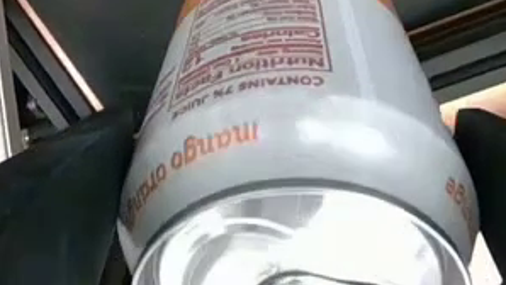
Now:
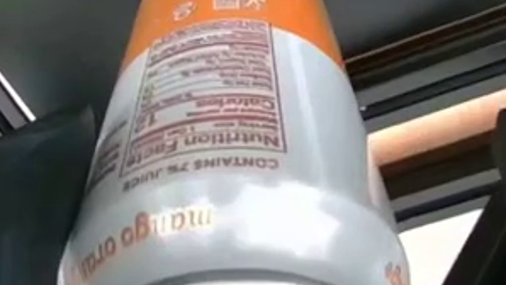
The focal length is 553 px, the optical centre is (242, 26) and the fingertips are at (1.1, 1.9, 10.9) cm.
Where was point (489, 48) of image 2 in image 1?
out of view
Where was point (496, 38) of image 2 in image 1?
out of view
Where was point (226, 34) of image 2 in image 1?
out of view
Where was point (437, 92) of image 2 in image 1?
out of view
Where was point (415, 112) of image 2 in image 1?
[485, 82]
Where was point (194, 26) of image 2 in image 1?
out of view
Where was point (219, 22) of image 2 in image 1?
out of view
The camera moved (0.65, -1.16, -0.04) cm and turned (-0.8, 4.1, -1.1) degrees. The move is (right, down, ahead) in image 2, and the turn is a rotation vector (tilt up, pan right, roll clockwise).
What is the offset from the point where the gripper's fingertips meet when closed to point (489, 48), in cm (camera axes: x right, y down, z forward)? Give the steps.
In image 1: out of view, so can't triangulate
Depth by eye ≈ 19.1 cm
Right of the camera = (x − centre x) × depth / focal length = (489 − 242) × 19.1 / 553 = 8.5 cm
Down from the camera = (y − centre y) × depth / focal length = (48 − 26) × 19.1 / 553 = 0.8 cm
From the fingertips = (right, down, depth) − fingertips = (8.5, 0.8, 19.1) − (1.1, 1.9, 10.9) = (7.4, -1.1, 8.2) cm
Between the fingers? no
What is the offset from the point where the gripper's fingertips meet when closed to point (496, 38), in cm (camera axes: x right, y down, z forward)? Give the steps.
In image 1: out of view, so can't triangulate
Depth by eye ≈ 19.1 cm
Right of the camera = (x − centre x) × depth / focal length = (496 − 242) × 19.1 / 553 = 8.8 cm
Down from the camera = (y − centre y) × depth / focal length = (38 − 26) × 19.1 / 553 = 0.4 cm
From the fingertips = (right, down, depth) − fingertips = (8.8, 0.4, 19.1) − (1.1, 1.9, 10.9) = (7.7, -1.5, 8.2) cm
Between the fingers? no
